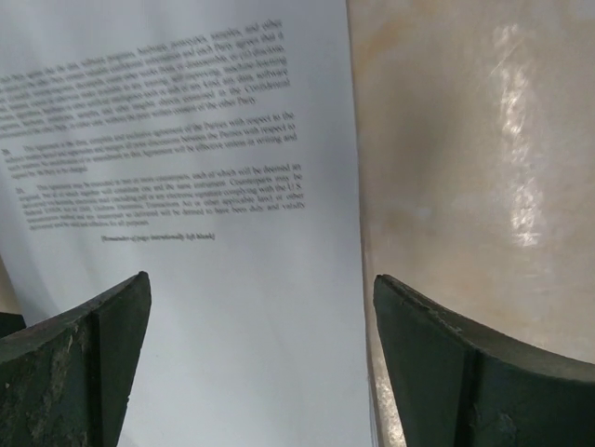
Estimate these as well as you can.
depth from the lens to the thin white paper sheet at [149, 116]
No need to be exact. around 0.18 m
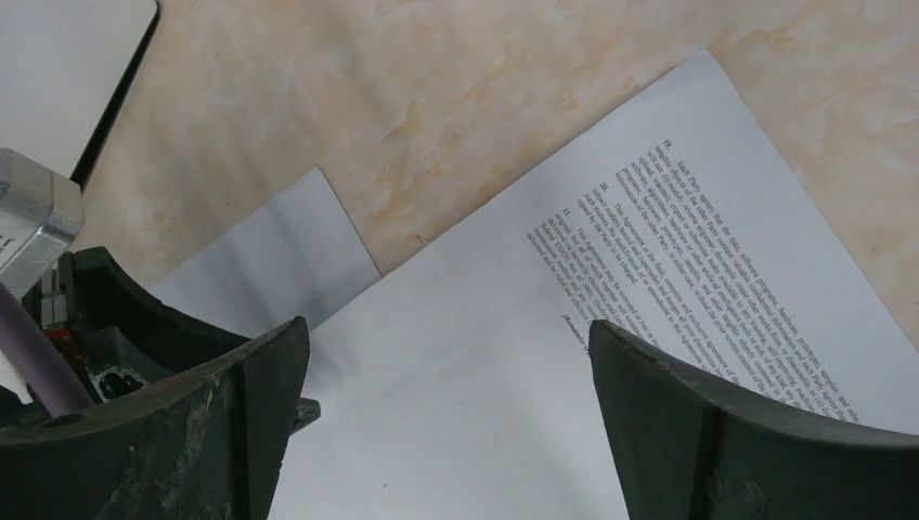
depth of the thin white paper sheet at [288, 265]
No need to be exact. around 0.28 m
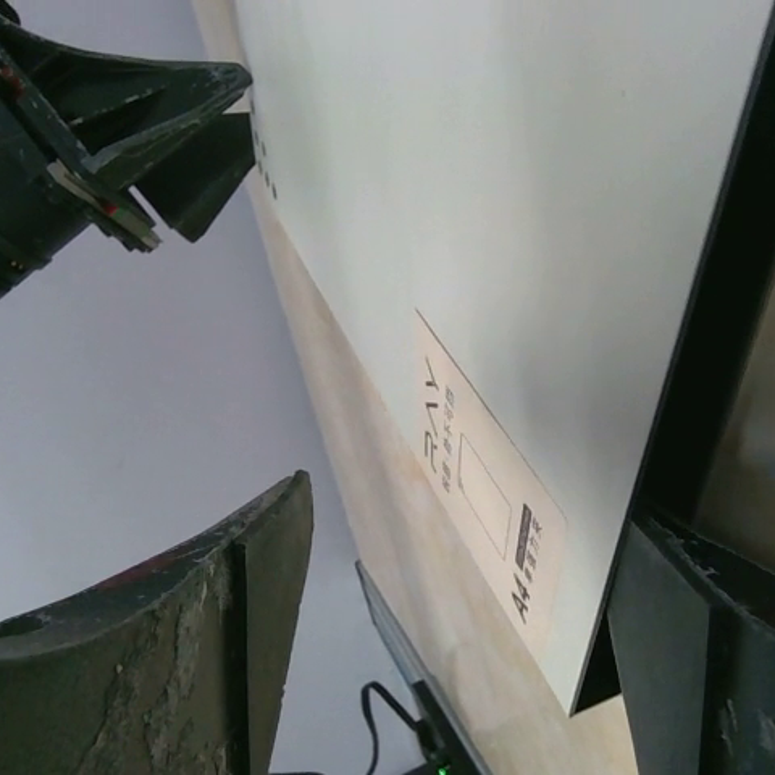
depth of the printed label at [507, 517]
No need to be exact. around 0.17 m
